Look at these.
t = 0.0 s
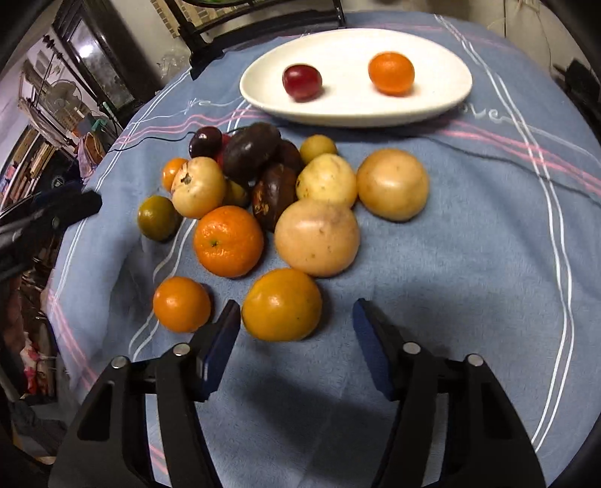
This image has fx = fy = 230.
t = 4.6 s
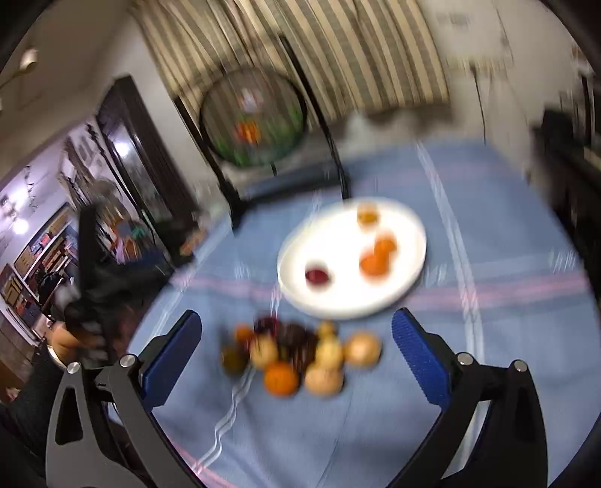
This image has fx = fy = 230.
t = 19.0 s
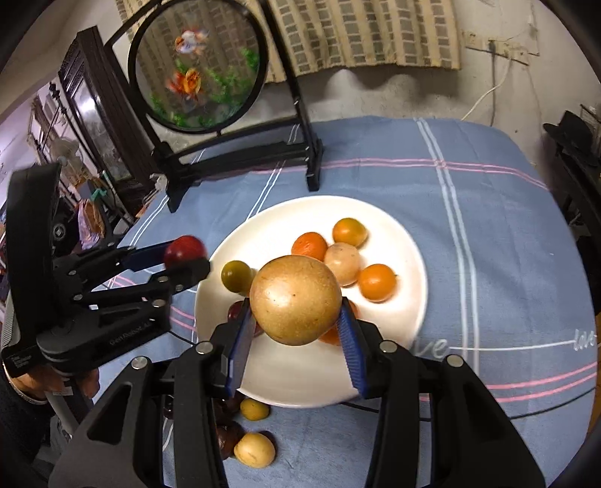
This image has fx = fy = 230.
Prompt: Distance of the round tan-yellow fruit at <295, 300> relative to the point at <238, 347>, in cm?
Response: 3.2 cm

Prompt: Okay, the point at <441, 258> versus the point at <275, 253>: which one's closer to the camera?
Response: The point at <441, 258>

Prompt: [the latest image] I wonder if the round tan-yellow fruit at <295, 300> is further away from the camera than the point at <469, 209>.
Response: No

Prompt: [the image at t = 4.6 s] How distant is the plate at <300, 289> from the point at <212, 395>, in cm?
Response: 23.1 cm

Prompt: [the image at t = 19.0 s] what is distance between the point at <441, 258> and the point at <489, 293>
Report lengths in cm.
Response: 7.2 cm

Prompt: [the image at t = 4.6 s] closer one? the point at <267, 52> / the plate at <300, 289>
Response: The plate at <300, 289>

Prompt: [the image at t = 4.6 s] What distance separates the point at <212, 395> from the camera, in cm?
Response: 28.6 cm

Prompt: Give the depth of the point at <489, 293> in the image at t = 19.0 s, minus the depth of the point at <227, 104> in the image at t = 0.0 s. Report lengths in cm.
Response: -7.5 cm

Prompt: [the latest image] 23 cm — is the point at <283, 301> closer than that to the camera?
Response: Yes

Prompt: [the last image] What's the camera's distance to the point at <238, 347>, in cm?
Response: 8.1 cm

